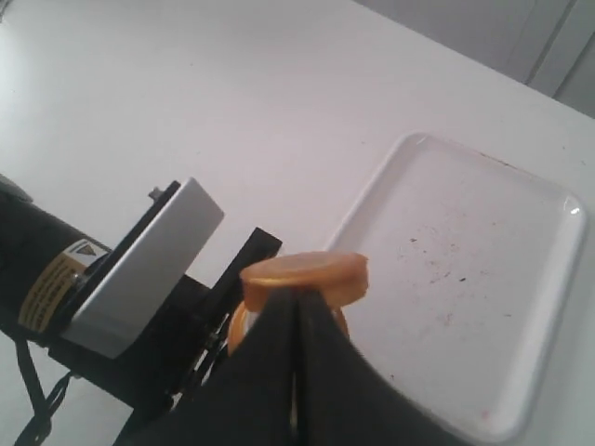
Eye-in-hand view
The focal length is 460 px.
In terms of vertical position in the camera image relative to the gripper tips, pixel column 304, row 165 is further up.
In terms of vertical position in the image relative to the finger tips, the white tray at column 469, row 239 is further up.
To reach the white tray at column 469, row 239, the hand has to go right.
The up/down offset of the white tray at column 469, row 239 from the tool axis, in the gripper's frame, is 4 inches down.
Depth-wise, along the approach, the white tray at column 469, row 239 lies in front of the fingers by 12 inches.
